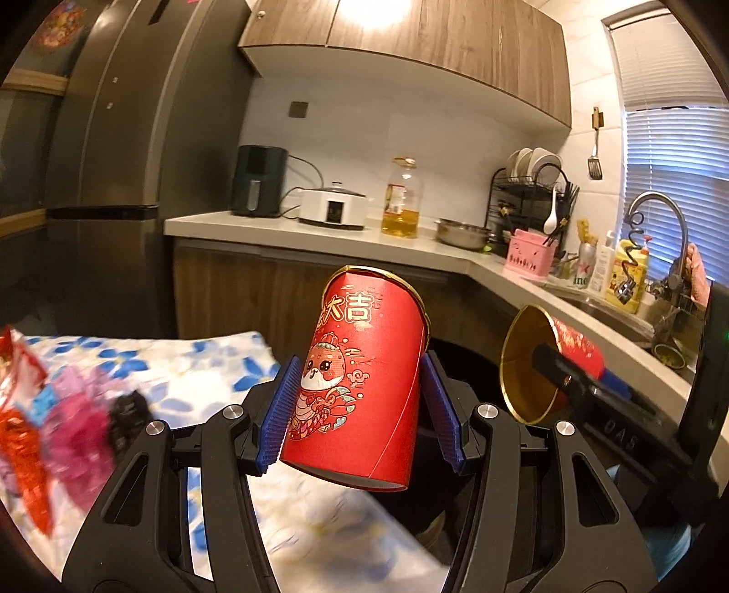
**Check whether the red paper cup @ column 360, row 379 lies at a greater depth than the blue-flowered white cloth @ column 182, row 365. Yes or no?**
no

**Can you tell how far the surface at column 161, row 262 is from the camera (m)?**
about 0.730 metres

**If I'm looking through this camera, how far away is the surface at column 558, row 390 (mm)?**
about 127 millimetres

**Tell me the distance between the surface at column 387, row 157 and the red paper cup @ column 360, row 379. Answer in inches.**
about 52.4 inches

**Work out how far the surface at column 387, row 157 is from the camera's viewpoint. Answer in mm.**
about 1235 millimetres

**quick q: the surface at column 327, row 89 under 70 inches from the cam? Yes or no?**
yes

